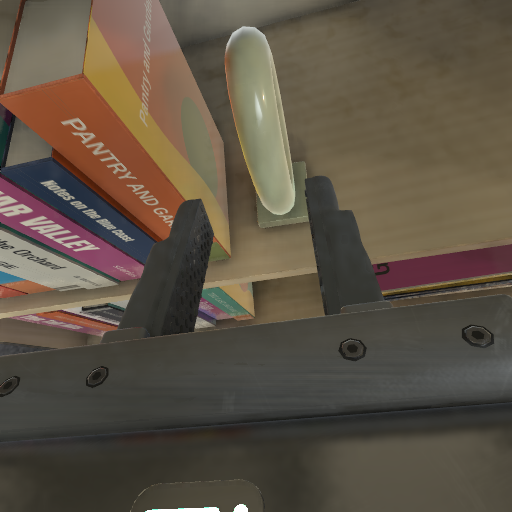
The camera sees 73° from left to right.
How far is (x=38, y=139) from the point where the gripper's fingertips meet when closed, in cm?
12.1

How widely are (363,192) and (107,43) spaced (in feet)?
0.778

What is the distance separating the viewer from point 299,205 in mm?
316

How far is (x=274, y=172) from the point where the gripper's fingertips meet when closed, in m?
0.072

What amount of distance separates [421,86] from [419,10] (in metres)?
0.107

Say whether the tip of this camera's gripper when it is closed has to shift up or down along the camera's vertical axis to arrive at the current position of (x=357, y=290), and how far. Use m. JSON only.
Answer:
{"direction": "down", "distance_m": 0.030}

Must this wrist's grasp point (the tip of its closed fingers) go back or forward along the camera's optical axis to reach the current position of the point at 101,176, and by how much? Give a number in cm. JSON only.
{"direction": "forward", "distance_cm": 3.8}

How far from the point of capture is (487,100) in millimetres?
326

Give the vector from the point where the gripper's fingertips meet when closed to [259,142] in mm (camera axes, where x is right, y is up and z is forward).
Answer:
(2, 44, 46)

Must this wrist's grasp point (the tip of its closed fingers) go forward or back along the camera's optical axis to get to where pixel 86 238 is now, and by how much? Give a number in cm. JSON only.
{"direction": "forward", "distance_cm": 9.4}

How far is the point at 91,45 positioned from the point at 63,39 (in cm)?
1.5

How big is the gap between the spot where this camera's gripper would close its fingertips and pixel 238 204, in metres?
0.193

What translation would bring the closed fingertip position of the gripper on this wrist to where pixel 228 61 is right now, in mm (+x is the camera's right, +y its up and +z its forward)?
(-15, 84, 35)

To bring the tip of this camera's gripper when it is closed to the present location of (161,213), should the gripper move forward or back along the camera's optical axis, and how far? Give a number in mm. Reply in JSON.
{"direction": "forward", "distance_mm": 82}

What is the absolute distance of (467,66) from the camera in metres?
0.343

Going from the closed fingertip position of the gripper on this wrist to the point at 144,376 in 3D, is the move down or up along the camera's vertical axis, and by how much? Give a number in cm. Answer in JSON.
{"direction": "down", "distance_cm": 4.5}

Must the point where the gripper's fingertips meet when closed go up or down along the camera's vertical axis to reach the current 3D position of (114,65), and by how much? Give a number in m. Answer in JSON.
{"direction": "up", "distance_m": 0.066}

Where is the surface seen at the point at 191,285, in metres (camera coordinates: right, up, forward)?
(-0.023, -0.010, 0.122)

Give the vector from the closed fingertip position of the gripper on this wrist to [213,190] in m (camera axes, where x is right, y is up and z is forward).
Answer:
(-0.037, 0.035, 0.147)

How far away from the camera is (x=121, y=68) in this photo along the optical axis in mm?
165
